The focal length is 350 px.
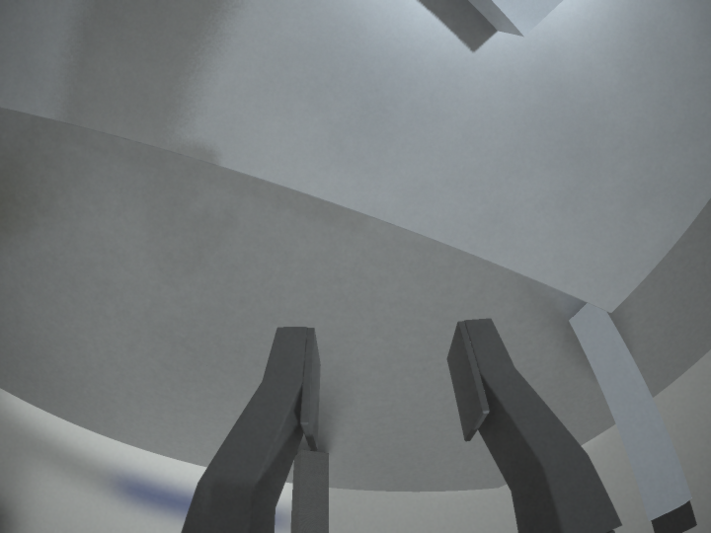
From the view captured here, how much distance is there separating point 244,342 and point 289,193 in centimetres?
94.9

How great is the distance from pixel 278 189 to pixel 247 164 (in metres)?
1.073

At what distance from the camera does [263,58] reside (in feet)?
0.535

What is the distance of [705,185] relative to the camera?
0.208 meters

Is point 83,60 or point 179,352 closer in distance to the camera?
point 83,60

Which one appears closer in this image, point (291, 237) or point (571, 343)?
point (291, 237)

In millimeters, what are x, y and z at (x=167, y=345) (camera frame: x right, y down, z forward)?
(-1111, 469, 1849)

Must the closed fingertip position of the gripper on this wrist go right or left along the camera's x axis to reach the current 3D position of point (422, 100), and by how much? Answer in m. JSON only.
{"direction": "right", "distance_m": 0.028}

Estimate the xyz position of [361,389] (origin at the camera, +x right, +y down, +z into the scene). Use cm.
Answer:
(4.1, 78.4, 216.2)

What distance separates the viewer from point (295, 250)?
4.656ft

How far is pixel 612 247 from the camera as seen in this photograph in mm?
255

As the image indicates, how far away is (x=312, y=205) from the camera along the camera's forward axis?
128.6 cm

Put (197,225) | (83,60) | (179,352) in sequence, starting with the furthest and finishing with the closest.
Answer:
(179,352)
(197,225)
(83,60)

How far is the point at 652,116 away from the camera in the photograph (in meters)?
0.176

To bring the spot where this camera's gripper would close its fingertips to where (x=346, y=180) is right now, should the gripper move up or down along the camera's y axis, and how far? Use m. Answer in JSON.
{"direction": "up", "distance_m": 0.079}

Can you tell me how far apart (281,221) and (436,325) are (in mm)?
948

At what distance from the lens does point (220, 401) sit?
2.283 metres

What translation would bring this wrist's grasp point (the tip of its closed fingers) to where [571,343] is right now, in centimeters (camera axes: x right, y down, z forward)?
(139.6, 47.9, 185.6)

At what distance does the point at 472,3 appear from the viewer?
14.2 centimetres

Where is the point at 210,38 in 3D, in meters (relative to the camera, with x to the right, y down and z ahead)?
(-0.078, -0.123, 0.152)

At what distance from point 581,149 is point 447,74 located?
0.359 feet

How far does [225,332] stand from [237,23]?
1.791 metres

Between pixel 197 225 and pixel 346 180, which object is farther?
pixel 197 225

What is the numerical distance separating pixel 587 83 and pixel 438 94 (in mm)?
101

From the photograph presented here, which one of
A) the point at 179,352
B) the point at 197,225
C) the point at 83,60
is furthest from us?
the point at 179,352

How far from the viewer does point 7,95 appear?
5.70 inches

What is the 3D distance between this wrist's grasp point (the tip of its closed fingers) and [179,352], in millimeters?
2130
